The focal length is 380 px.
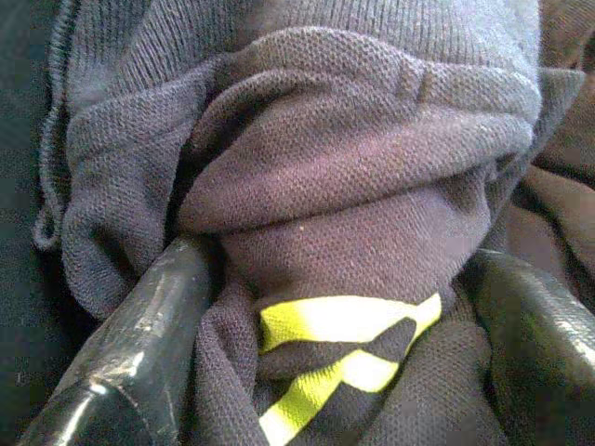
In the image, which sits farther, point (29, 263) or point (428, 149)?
point (29, 263)

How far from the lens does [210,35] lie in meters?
0.081

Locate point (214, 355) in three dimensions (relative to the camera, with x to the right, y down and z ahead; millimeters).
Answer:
(-16, 24, 68)

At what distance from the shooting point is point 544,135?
0.088 m

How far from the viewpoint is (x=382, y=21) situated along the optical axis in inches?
2.60

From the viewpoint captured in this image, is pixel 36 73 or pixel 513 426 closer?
pixel 513 426

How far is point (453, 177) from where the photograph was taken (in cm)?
6.8

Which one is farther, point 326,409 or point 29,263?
point 29,263

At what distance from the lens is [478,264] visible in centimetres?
8.8

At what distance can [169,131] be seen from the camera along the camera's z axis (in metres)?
0.078

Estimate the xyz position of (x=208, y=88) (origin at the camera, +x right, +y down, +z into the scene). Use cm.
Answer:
(-2.0, -2.9, 8.1)

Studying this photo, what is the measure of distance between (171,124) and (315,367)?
0.184 ft

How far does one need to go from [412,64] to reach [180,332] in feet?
0.201

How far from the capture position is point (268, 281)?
72 mm

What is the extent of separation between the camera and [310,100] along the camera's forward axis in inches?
2.59

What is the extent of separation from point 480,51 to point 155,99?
0.063 m

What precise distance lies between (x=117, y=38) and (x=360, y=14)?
0.183 ft

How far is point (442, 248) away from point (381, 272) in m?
0.014

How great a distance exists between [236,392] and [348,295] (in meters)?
0.025

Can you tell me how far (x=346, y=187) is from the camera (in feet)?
0.206

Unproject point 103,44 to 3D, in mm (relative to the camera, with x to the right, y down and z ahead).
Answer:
(-45, -40, 85)
